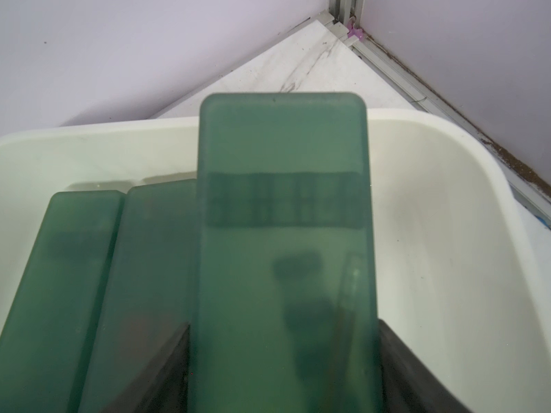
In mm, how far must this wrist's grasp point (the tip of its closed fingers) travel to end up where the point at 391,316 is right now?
95

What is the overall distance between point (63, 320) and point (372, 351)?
0.666 feet

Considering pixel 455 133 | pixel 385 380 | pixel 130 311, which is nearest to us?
pixel 385 380

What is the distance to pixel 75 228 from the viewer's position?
19.0cm

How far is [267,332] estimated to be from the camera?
85 millimetres

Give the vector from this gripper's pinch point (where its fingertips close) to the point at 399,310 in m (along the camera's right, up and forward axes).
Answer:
(0.080, -0.015, 0.057)

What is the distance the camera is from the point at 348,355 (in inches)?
3.22

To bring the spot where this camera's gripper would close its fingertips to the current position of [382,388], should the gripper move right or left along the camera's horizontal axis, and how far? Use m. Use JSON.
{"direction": "right", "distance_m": 0.034}

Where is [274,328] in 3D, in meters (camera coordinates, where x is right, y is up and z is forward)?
(0.000, -0.041, 0.085)

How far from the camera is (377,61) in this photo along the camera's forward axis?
270 mm

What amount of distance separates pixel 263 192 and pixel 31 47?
10.04 inches

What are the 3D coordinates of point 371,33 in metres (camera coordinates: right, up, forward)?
(0.117, 0.196, 0.275)

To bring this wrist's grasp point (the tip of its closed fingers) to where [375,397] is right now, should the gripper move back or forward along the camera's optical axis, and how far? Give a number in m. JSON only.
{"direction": "back", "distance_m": 0.018}

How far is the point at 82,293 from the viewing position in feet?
0.56

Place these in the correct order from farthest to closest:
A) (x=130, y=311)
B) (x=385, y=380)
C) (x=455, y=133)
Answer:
(x=130, y=311), (x=455, y=133), (x=385, y=380)

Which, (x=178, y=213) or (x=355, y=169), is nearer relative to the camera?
(x=355, y=169)

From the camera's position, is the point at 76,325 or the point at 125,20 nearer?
the point at 76,325

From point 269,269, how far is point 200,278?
0.03 metres

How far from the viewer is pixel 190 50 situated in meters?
0.26

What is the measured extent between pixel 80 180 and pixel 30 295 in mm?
87

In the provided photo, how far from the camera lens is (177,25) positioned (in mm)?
239

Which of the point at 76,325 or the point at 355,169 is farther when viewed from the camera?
the point at 76,325

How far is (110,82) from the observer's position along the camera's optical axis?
0.24 metres

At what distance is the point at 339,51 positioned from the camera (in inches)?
10.18

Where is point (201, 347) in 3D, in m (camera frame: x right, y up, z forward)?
(-0.027, -0.048, 0.085)

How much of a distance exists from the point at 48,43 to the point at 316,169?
263 millimetres

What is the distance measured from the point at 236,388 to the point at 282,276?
39mm
